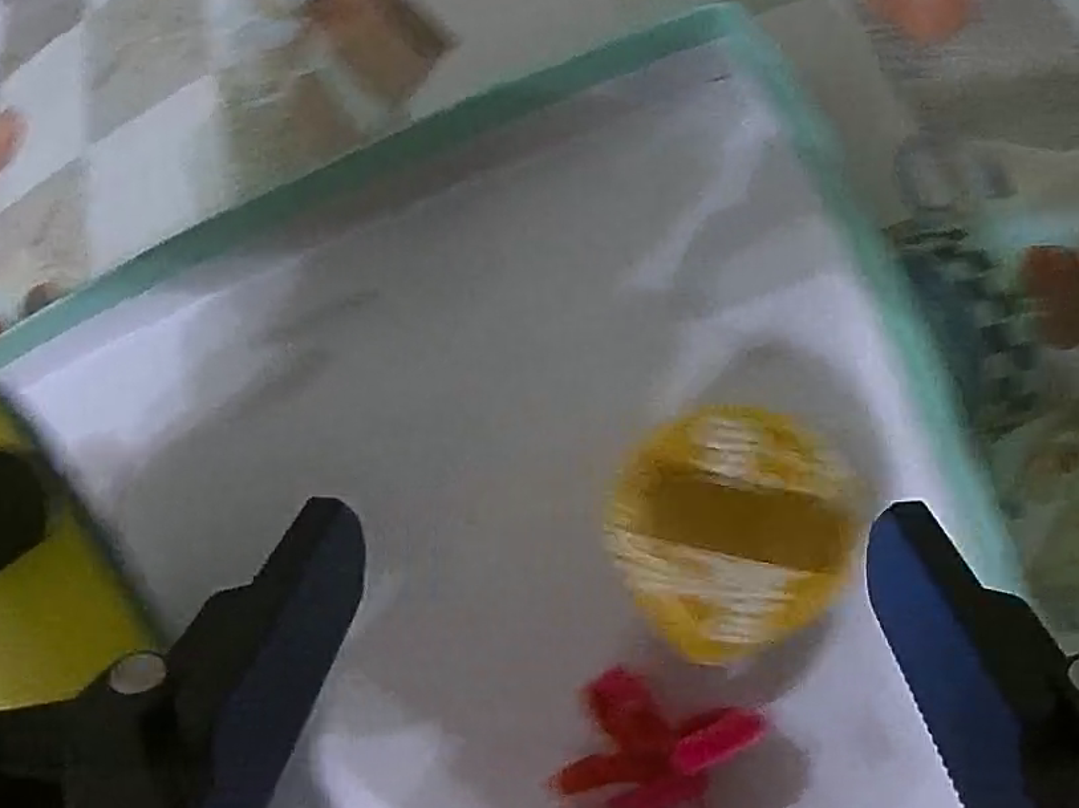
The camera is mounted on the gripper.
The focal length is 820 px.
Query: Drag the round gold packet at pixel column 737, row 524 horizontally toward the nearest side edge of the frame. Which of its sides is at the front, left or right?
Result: right
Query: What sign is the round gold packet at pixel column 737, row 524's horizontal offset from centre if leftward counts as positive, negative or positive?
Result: negative
